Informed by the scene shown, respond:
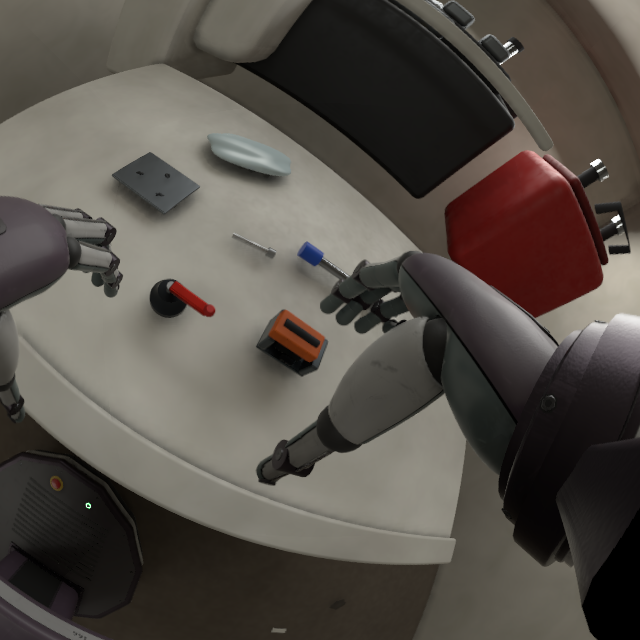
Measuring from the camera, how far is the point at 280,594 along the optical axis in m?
0.835

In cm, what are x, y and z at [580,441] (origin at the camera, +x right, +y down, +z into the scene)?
(4.3, 2.0, 2.8)

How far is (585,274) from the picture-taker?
95.1cm

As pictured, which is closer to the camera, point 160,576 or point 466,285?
point 466,285

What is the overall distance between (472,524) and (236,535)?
2043 millimetres

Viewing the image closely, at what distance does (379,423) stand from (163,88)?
3.937 ft

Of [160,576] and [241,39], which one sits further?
[241,39]

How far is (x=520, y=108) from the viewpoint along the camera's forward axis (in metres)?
0.538

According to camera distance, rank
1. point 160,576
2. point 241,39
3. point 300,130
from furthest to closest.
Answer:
point 300,130
point 241,39
point 160,576

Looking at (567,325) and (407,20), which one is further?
(567,325)

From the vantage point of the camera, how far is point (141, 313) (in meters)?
0.420

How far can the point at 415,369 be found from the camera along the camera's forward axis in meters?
0.079

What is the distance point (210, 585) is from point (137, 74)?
2094 mm

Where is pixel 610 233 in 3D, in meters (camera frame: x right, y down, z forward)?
(1.577, -0.470, 0.843)

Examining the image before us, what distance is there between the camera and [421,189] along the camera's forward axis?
1.283 metres

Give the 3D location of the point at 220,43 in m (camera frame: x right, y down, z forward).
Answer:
(-0.423, -1.176, 0.694)

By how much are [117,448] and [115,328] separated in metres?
0.200

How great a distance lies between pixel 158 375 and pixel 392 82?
1414 millimetres

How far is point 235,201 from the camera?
0.639 metres

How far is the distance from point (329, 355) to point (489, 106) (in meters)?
1.303

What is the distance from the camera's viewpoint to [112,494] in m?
0.594

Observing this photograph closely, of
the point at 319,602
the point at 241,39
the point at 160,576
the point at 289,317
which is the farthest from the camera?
the point at 319,602

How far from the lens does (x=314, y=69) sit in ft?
3.088
